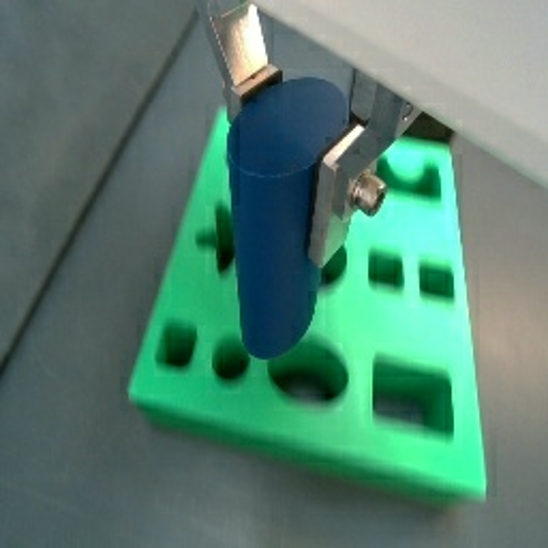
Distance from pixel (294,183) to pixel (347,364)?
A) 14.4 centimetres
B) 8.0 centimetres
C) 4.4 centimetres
A
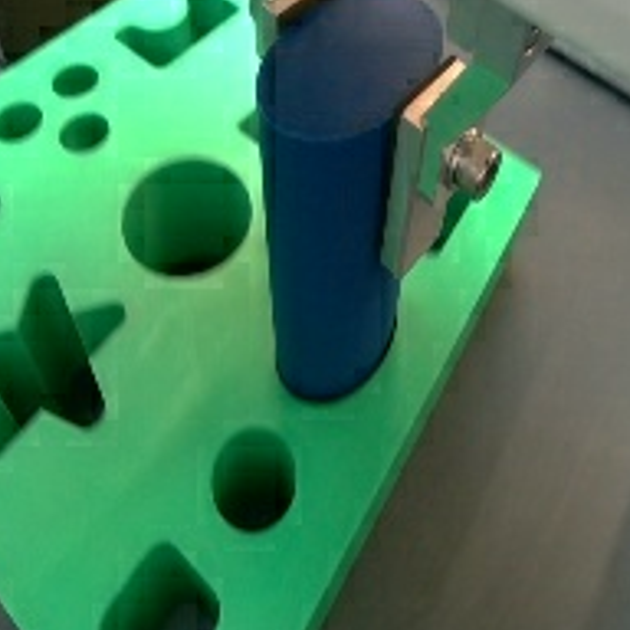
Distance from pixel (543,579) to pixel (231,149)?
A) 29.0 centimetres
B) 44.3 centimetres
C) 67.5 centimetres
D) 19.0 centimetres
D
